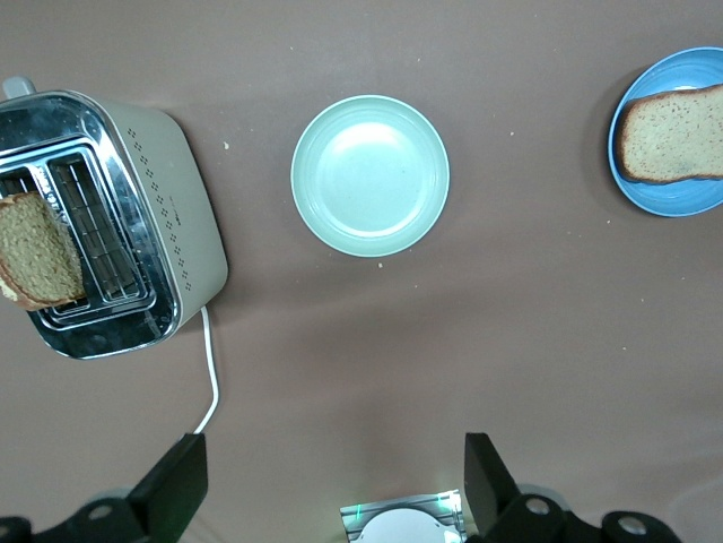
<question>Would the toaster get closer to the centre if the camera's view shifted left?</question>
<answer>yes</answer>
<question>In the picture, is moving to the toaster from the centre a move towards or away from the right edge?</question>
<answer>away from</answer>
